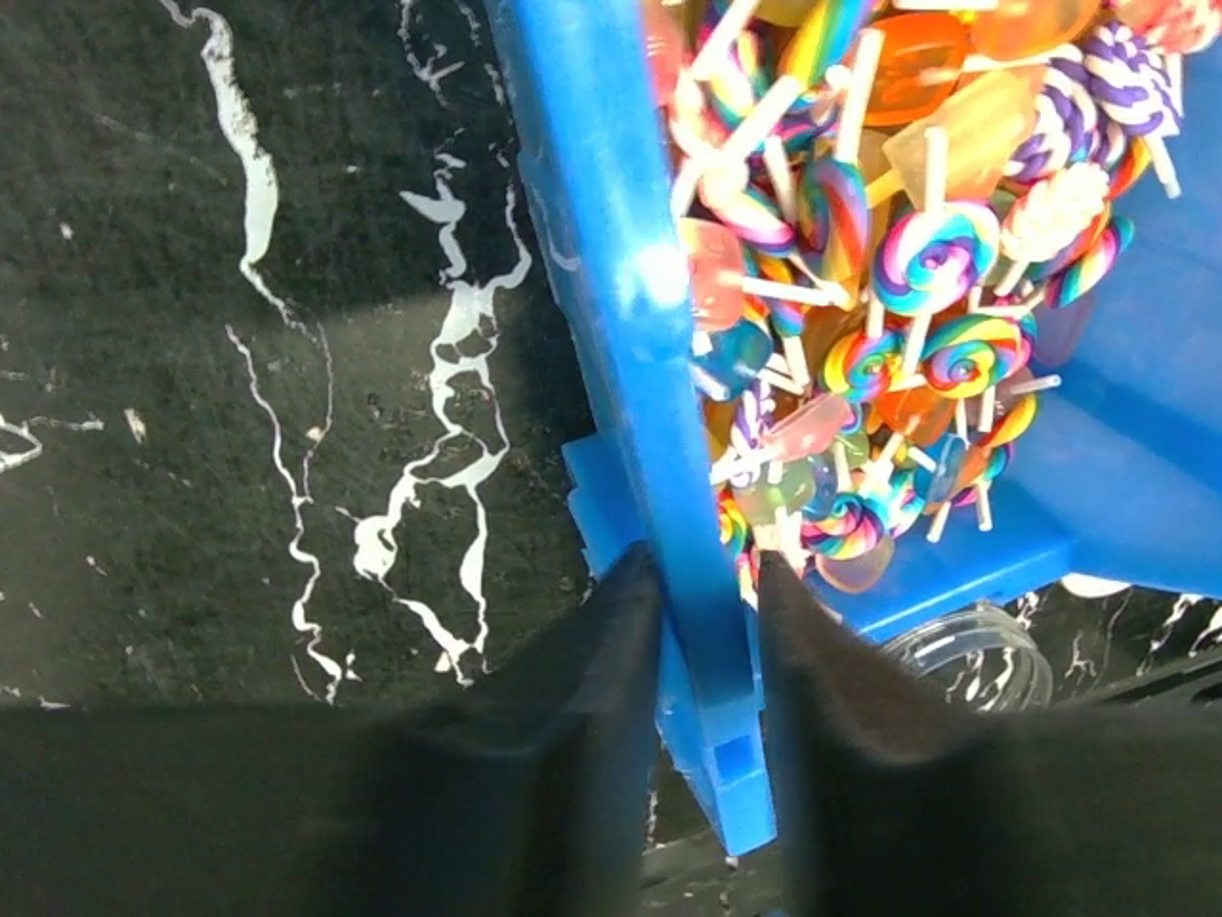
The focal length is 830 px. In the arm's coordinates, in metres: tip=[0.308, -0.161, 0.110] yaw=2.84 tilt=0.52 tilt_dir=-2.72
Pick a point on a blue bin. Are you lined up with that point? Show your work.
Blue bin: pixel (1171, 476)
Where the gripper would land: (577, 371)
Gap right in the picture: about 0.131 m
Gap up in the picture: about -0.017 m
Picture right, in the arm's axes = (cos(yaw), sin(yaw)) = (cos(2.84), sin(2.84)) = (-0.955, 0.297)
Picture up, in the arm's axes = (-sin(yaw), cos(yaw)) = (-0.297, -0.955)
Move = gap right * picture right + gap up * picture up = 0.131 * (-0.955, 0.297) + (-0.017) * (-0.297, -0.955) = (-0.120, 0.055) m
New position = tip + move = (0.308, -0.161) + (-0.120, 0.055) = (0.188, -0.106) m
Length of the move = sqrt((-0.120)^2 + 0.055^2) = 0.132 m
Lined up (within 0.02 m)? 0.132 >= 0.02, so no
